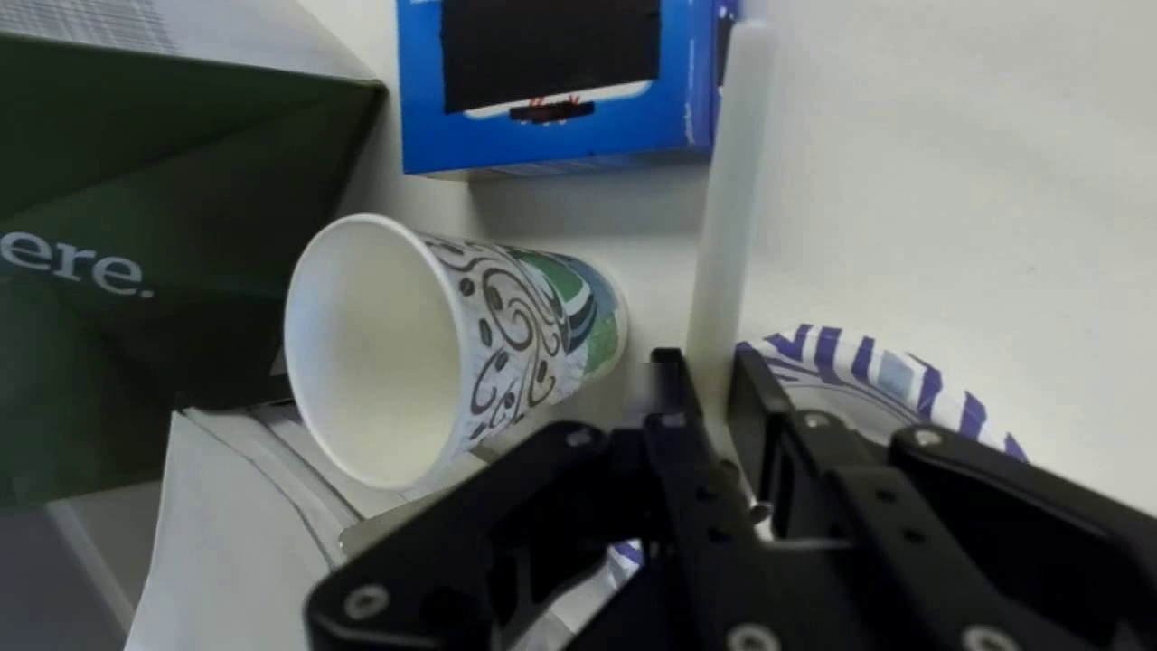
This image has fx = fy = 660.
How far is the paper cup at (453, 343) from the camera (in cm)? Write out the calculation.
Actual size ≈ 7.7 cm
Opposite edges: (378, 215), (503, 428)
Size in pixels = √((503 - 378)² + (428 - 215)²) = 247 px
Depth = focal length · actual size / size in pixels = 660 · 7.7 / 247 = 20.6 cm
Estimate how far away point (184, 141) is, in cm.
32.9
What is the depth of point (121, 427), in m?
0.406
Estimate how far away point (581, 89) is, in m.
0.237
